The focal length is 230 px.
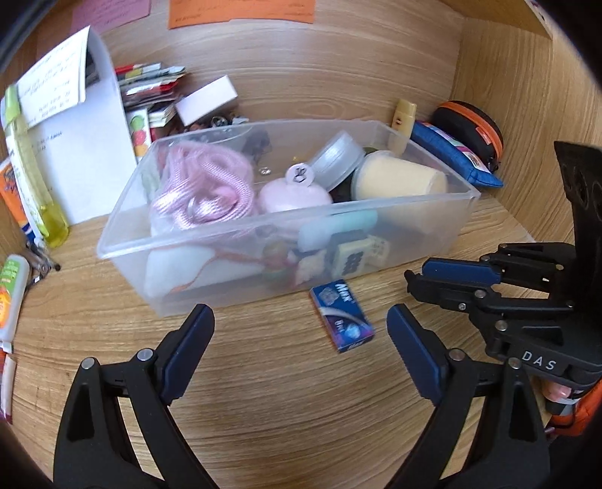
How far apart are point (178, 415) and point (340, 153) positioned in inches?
8.62

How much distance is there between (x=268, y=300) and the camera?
15.7cm

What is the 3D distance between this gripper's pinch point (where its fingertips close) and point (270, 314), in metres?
0.030

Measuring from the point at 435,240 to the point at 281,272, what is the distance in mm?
134

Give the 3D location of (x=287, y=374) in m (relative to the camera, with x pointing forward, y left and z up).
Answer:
(0.120, 0.008, -0.077)

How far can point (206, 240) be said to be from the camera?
99 mm

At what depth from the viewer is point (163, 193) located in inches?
4.61

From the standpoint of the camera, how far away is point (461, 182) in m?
0.152

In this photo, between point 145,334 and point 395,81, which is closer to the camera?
point 145,334

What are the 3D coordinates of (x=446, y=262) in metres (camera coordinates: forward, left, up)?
(0.138, -0.101, -0.014)

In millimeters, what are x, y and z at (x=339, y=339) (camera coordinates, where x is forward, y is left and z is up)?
(132, -24, -59)

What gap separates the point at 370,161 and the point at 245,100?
0.742ft

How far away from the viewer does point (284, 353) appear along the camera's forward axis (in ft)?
0.426

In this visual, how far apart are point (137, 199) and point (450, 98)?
0.557 metres

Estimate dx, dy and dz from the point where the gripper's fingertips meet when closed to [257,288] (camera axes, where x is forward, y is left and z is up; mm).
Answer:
(14, 27, 6)

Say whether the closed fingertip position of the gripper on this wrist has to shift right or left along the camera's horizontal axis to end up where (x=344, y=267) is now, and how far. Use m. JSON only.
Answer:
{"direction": "right", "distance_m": 0.030}

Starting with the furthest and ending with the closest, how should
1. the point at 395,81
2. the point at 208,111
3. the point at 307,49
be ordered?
1. the point at 395,81
2. the point at 307,49
3. the point at 208,111

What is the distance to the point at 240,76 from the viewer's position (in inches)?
10.23

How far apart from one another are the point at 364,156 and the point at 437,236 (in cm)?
9.4

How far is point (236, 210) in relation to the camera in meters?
0.135

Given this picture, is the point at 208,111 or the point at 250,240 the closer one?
the point at 250,240

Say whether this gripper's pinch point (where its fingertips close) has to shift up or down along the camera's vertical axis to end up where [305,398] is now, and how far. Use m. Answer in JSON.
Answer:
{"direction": "down", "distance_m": 0.053}

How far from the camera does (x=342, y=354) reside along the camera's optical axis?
13.1 cm

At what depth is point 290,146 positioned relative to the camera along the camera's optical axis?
0.238 meters

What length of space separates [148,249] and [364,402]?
0.142 m

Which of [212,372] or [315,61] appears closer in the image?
[212,372]

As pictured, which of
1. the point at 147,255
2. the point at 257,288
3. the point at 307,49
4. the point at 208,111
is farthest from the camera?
the point at 307,49
